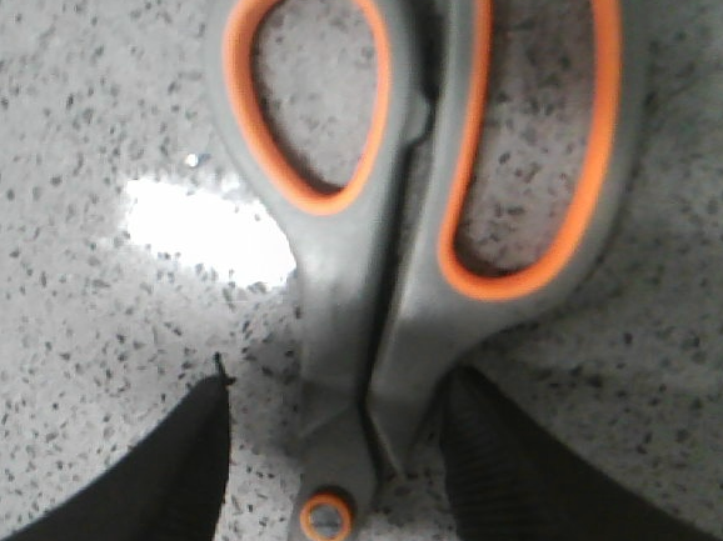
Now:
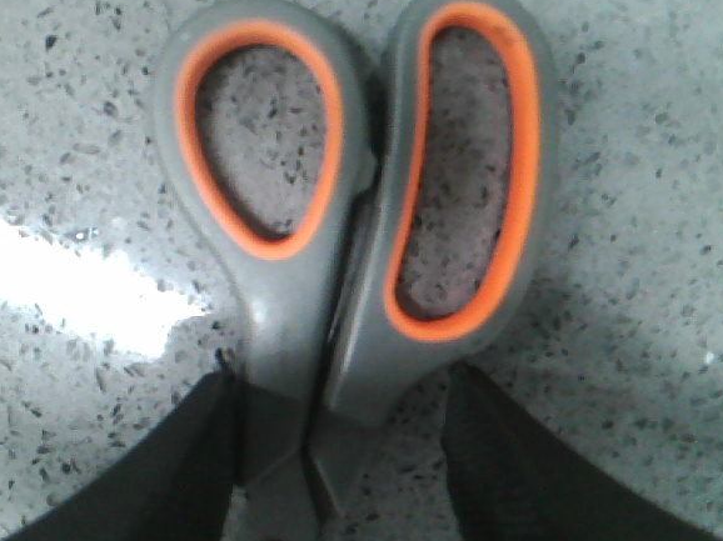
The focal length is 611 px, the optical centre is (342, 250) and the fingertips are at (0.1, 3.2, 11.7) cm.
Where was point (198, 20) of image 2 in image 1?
out of view
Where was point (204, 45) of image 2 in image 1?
out of view
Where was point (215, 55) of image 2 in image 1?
[264, 4]
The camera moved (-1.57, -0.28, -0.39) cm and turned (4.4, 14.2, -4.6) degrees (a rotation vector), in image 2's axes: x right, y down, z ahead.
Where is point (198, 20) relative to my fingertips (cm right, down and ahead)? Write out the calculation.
Match in image 1: out of view, so can't triangulate
Depth by eye ~ 11.0 cm
Right of the camera = (x - centre x) * depth / focal length = (198 - 342) * 11.0 / 611 = -2.6 cm
Down from the camera = (y - centre y) * depth / focal length = (20 - 250) * 11.0 / 611 = -4.1 cm
From the fingertips = (right, down, depth) - fingertips = (-2.6, -4.1, 11.0) - (0.1, 3.2, 11.7) = (-2.7, -7.3, -0.7) cm
Between the fingers? no
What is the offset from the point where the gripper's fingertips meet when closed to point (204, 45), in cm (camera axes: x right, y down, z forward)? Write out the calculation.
Match in image 1: out of view, so can't triangulate
Depth by eye ~ 11.0 cm
Right of the camera = (x - centre x) * depth / focal length = (204 - 342) * 11.0 / 611 = -2.5 cm
Down from the camera = (y - centre y) * depth / focal length = (45 - 250) * 11.0 / 611 = -3.7 cm
From the fingertips = (right, down, depth) - fingertips = (-2.5, -3.7, 11.0) - (0.1, 3.2, 11.7) = (-2.6, -6.9, -0.7) cm
Between the fingers? no
